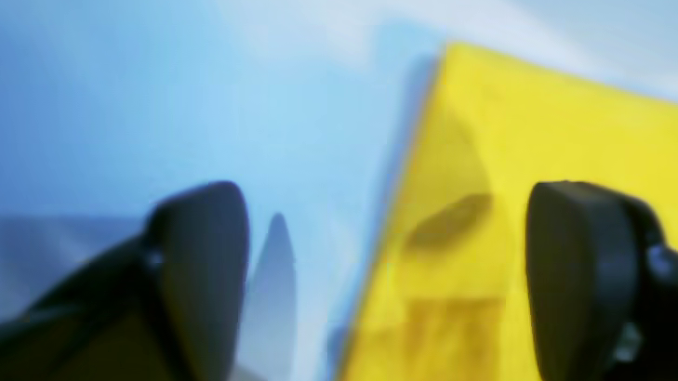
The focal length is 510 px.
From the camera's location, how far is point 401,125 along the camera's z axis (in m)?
0.135

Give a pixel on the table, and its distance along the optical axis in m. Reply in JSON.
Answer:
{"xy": [73, 45], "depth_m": 0.146}

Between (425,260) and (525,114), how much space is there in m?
0.048

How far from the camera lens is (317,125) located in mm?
137

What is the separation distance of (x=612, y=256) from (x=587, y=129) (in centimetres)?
7.7

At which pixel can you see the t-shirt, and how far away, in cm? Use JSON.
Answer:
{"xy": [675, 205], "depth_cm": 13.4}

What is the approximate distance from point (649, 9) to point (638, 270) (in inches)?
3.78

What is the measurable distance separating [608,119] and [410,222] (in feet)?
0.206

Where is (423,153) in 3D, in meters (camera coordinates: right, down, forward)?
(0.023, -0.010, 0.135)

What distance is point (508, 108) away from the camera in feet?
0.446

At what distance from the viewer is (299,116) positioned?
0.451 ft

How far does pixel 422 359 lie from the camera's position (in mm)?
132

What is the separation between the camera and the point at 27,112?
0.144 meters

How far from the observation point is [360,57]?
0.138 meters

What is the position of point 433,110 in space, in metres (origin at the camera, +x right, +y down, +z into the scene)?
(0.026, -0.021, 0.136)

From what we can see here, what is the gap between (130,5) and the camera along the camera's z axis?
14.6cm
